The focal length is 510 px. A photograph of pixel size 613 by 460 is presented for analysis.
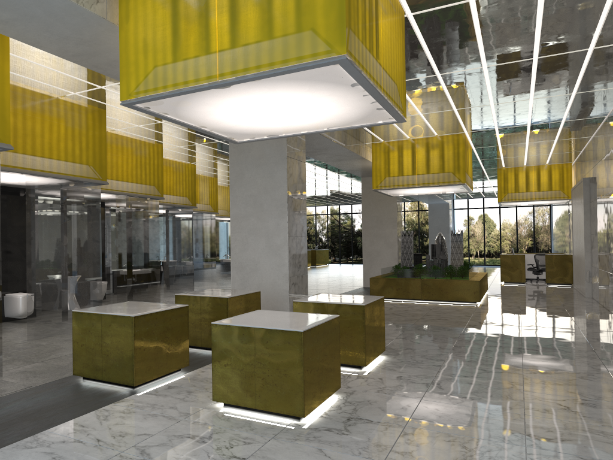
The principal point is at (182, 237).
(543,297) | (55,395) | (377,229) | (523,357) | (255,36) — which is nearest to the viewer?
(255,36)

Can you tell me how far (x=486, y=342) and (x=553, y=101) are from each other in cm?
720

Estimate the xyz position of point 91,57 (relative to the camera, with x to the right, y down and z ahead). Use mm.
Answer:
(-1512, -3028, 8600)

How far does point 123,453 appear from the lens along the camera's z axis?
543 cm

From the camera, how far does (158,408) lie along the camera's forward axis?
688 centimetres

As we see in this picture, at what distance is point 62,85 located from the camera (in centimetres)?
1183

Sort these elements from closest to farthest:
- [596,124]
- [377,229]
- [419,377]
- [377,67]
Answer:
[377,67] → [419,377] → [596,124] → [377,229]

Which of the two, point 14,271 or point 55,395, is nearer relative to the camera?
point 55,395

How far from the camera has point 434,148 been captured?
1798cm

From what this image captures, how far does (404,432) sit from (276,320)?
6.65 ft

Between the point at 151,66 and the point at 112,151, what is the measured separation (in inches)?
396

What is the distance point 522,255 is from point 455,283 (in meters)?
10.5

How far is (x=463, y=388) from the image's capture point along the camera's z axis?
7.67 m

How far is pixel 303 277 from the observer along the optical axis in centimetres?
1351

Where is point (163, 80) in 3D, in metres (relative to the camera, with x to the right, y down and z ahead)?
(-0.24, -2.03, 6.60)

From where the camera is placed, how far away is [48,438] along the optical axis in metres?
5.87

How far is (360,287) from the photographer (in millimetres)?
24904

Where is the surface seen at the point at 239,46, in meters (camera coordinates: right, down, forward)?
(0.67, -2.24, 6.00)

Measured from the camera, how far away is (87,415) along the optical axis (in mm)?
6621

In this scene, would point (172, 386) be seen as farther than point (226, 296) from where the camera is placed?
No

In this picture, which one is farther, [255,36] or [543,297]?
[543,297]

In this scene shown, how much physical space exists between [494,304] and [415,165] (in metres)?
5.51

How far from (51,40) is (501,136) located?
16.9 metres
